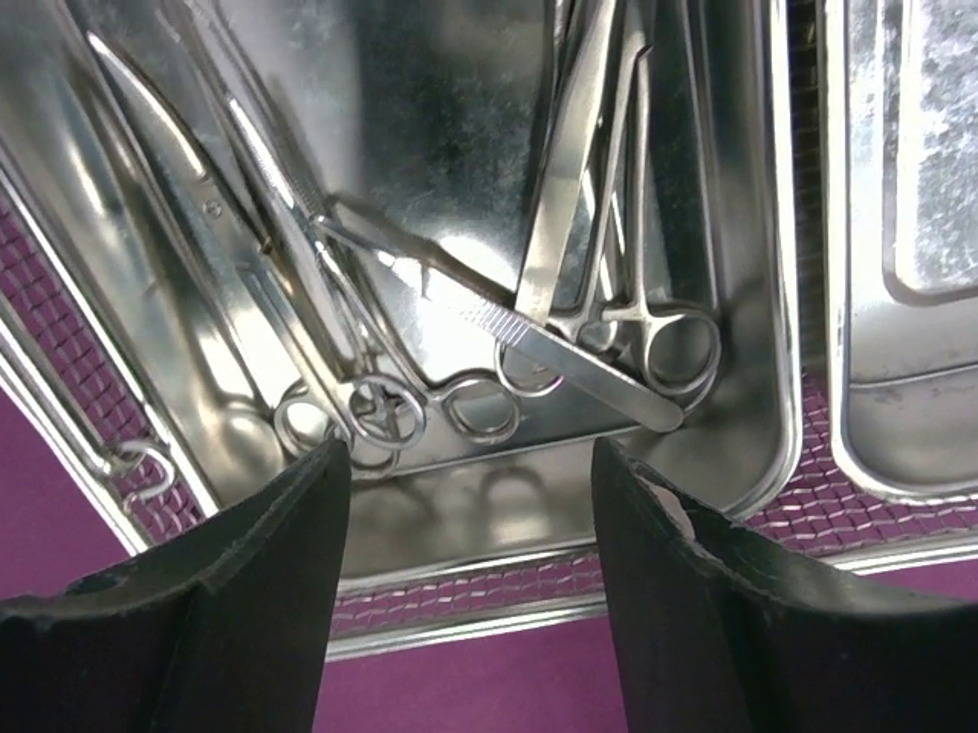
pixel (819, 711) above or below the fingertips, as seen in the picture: below
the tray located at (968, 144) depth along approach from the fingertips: 3 inches
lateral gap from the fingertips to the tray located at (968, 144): 5 inches right
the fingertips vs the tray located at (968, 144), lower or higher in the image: lower
